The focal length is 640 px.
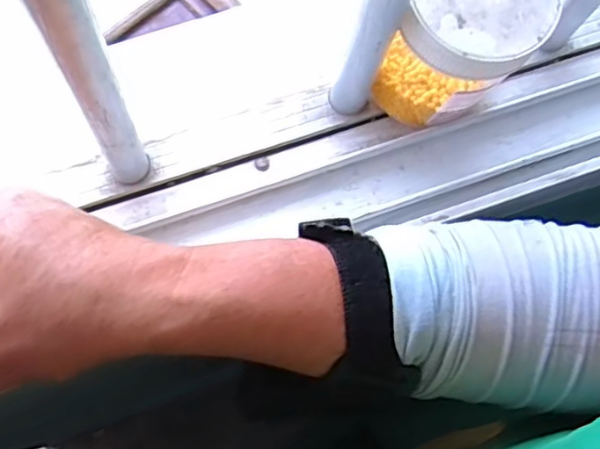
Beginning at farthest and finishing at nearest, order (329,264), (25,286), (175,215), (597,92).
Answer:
(597,92), (175,215), (329,264), (25,286)

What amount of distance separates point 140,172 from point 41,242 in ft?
0.329

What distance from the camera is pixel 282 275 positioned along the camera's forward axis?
0.232m

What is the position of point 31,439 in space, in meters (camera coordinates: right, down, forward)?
(-0.539, 0.431, 1.252)

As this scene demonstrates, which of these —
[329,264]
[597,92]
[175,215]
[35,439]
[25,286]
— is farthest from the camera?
[35,439]

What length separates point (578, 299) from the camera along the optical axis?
0.250m

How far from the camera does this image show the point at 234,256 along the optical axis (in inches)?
9.28

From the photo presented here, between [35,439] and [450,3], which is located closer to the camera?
[450,3]

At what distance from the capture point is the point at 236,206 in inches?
12.63

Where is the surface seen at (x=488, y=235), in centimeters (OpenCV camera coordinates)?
(7.5, 0.4, 26.4)

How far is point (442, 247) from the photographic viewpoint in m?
0.256

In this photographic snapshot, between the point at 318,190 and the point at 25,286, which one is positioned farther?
the point at 318,190

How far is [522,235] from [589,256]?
2.5 cm

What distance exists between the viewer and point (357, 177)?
0.328 meters

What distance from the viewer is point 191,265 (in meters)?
0.231

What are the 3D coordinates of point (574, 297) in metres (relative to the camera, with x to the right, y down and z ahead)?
(0.103, 0.028, 0.250)

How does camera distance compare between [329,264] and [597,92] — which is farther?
[597,92]

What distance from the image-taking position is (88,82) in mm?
217

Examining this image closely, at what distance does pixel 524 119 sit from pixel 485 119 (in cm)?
2.2

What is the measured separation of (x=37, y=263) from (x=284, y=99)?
165 millimetres

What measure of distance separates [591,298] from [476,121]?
0.121 meters

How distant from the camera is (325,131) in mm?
336

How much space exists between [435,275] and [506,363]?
44 mm
